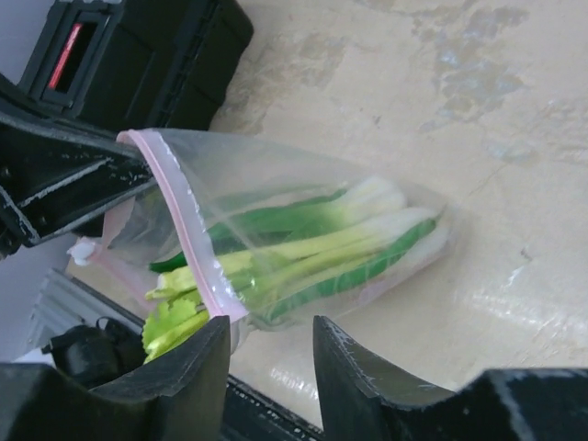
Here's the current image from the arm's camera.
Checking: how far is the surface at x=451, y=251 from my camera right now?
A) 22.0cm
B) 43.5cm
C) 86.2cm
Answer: B
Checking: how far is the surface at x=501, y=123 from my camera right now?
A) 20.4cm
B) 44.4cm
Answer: B
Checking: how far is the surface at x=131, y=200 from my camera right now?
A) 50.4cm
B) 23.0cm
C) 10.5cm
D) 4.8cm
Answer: B
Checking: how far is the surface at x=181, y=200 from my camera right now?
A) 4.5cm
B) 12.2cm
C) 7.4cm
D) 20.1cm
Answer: D
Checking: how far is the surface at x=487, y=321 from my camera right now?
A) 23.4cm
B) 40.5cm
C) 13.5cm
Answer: B
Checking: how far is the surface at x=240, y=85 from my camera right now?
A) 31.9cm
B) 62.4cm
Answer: B
